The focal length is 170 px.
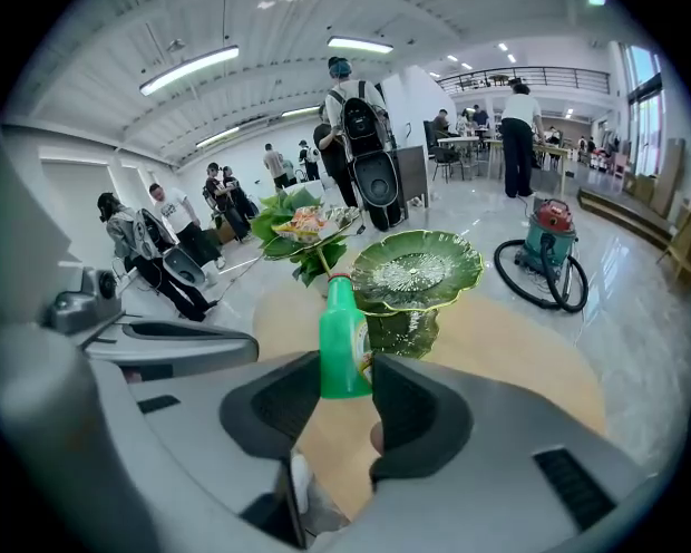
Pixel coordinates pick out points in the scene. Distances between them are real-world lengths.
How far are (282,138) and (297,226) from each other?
5.840m

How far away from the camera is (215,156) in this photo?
3502 millimetres

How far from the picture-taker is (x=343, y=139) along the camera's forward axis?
1.121 metres

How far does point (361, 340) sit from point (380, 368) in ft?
0.074

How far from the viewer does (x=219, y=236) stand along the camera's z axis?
343.9cm

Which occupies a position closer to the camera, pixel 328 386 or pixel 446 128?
pixel 328 386

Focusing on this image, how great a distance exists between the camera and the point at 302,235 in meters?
0.237

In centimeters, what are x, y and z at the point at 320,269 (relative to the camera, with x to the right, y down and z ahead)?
(-6.5, -1.9, 42.9)

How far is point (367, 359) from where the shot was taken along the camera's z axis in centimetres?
10.2

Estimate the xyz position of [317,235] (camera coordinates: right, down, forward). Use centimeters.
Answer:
(-4.1, -5.8, 23.3)

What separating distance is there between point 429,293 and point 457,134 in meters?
4.694

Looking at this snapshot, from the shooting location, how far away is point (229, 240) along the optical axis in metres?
3.572

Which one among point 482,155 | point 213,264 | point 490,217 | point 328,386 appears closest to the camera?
point 328,386

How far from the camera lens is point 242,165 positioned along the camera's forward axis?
396.4 centimetres

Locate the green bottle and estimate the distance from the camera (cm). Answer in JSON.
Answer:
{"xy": [342, 343], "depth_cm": 10.3}

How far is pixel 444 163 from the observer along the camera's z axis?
94.86 inches

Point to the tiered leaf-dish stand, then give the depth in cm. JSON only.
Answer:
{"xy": [418, 273], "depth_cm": 26.0}

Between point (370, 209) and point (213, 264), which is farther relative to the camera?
point (213, 264)

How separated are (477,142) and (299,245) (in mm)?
4005
